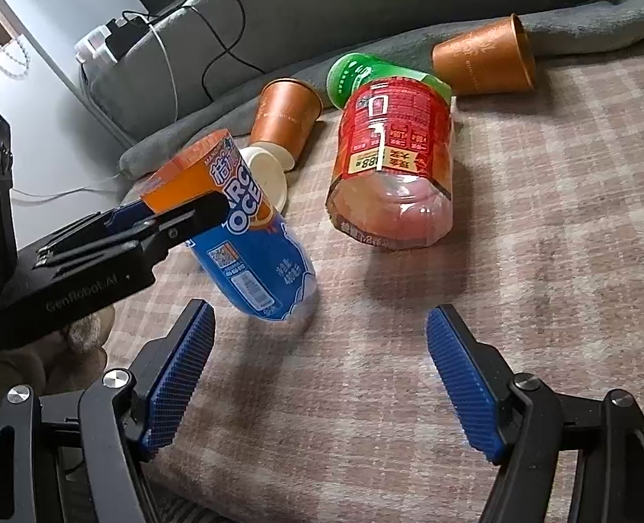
Between pixel (424, 503) and pixel (250, 341), which is further from where the shot was taken? Answer: Pixel (250, 341)
Between pixel (498, 181) and pixel (568, 463), which is further from where the shot was taken? Answer: Pixel (498, 181)
Between pixel (362, 482) and pixel (375, 50), which is further from where the shot was taken? Answer: Pixel (375, 50)
